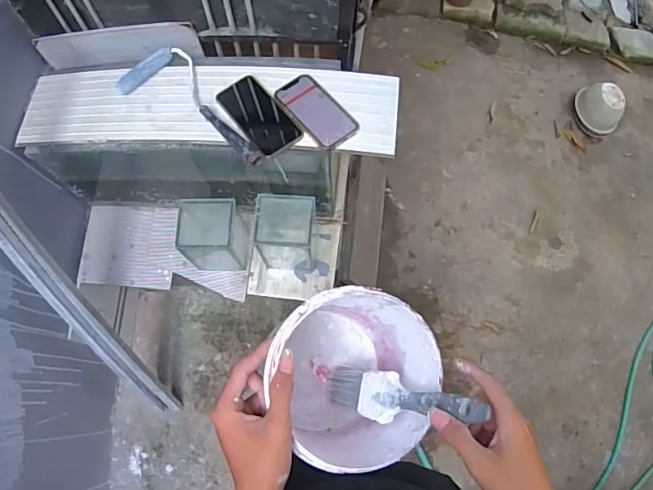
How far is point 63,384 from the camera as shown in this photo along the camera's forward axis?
1.076 m

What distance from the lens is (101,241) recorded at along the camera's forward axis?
114.5 centimetres

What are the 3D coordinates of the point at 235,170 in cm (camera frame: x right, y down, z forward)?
(-17.6, -14.8, 99.0)

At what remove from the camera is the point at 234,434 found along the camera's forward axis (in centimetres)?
40.0

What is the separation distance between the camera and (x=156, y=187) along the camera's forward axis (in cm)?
108.7

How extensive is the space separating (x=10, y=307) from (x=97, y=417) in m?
0.512

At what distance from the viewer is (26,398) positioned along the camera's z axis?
0.935m

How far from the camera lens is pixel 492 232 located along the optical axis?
1519 millimetres

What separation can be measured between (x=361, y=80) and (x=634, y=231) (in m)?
1.191

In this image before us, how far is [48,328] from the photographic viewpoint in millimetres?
1021

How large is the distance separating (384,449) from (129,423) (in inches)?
44.39

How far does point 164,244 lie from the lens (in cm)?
113.2

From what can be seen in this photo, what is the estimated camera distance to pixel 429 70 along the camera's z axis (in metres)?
1.672

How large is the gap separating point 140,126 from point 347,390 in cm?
59.1

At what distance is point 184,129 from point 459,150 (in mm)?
1028

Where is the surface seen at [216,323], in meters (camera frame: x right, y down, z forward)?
(-0.319, 0.223, 1.452)

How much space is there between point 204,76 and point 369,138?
1.041 ft

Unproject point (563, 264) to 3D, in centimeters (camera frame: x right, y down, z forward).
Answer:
(74.6, 4.2, 149.7)
